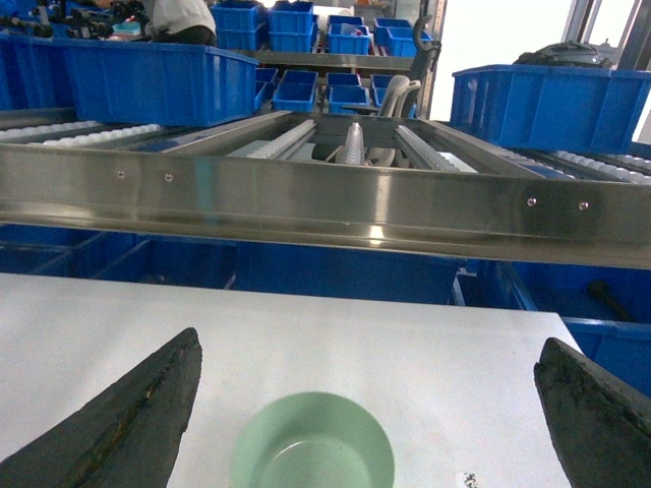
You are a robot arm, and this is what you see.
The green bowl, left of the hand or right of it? Left
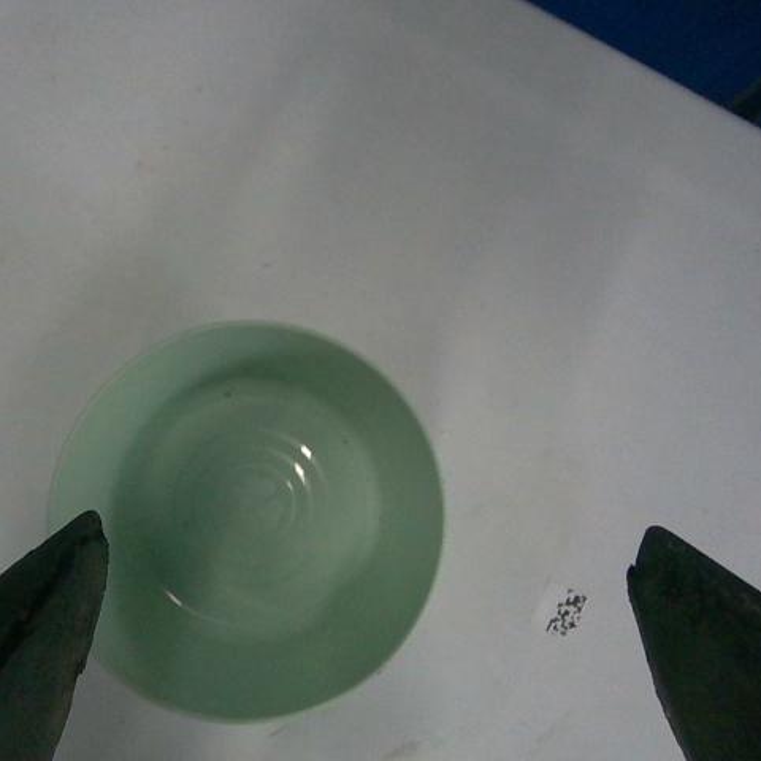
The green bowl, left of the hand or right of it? Left
